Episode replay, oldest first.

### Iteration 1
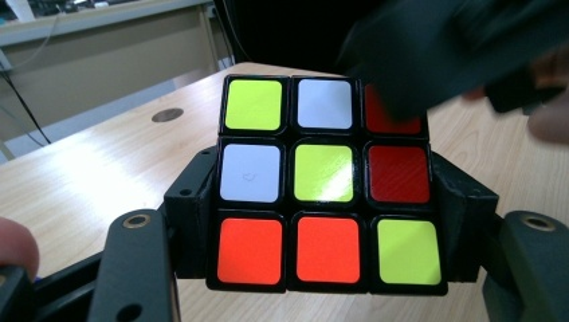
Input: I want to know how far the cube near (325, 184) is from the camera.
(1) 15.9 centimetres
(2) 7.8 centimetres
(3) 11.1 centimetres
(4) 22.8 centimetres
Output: 2

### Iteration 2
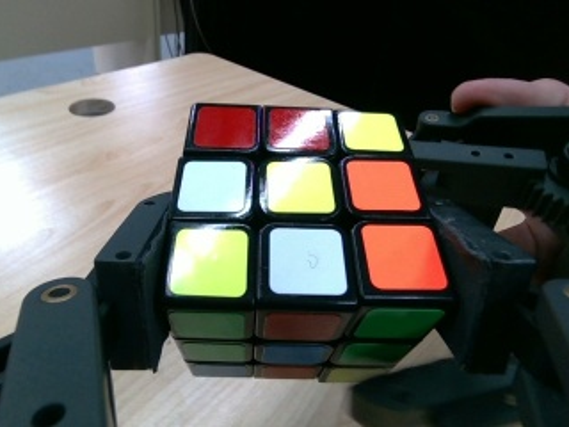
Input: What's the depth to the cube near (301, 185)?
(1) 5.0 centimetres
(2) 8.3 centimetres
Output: 2
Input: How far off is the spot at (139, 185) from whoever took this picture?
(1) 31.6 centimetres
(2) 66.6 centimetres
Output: 1
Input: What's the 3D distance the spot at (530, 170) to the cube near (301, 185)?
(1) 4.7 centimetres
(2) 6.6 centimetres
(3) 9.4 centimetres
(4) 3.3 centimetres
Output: 3

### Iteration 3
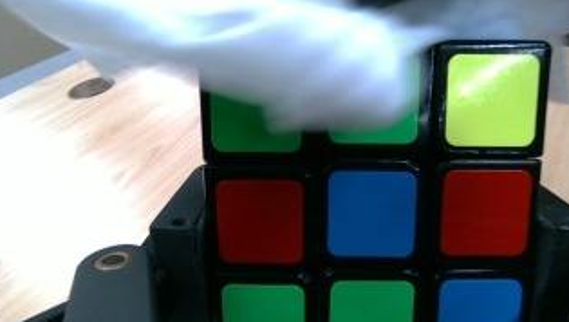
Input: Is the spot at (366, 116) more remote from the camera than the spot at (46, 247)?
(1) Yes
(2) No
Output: 2
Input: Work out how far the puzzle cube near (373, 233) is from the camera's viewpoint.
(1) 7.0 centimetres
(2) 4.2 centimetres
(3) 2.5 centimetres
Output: 1
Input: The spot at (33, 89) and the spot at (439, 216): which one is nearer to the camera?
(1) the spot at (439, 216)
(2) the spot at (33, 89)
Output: 1
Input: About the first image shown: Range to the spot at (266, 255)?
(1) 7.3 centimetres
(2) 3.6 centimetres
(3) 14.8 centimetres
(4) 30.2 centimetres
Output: 1

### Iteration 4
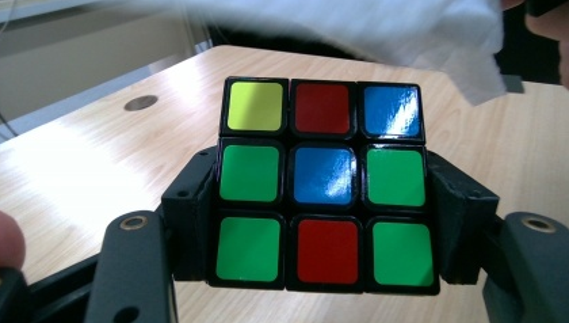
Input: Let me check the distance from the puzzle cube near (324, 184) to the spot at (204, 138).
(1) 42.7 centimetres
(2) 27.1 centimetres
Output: 2
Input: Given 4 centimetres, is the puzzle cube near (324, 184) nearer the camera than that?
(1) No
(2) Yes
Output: 1
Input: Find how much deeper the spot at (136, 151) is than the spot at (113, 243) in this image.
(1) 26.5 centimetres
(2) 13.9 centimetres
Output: 1

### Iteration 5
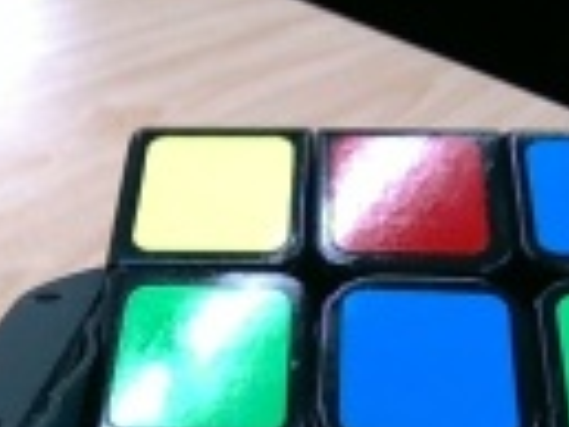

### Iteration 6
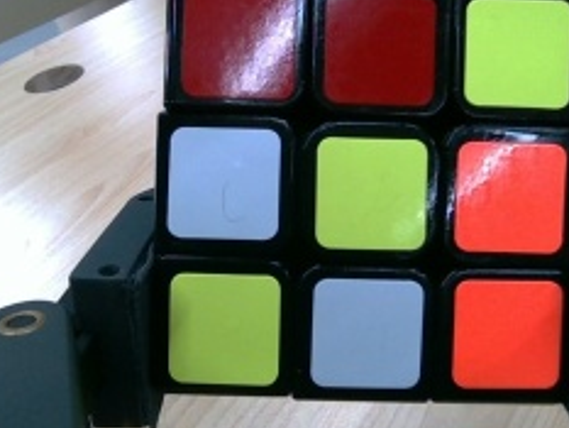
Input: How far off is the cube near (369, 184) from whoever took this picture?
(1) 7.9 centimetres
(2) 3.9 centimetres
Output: 1
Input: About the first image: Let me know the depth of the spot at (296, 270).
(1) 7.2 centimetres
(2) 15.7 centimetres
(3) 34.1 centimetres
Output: 1
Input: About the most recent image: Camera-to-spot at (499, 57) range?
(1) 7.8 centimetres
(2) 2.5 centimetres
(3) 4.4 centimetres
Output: 1
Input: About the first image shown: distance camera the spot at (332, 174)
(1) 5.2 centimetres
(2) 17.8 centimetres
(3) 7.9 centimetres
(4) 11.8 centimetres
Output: 3
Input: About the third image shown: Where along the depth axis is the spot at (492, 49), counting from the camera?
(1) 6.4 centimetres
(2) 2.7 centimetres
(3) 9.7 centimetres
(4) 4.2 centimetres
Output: 1
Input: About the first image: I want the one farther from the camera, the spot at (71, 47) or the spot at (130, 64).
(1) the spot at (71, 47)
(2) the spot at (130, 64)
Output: 2
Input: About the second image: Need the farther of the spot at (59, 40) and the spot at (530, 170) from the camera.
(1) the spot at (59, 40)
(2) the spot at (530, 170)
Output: 1
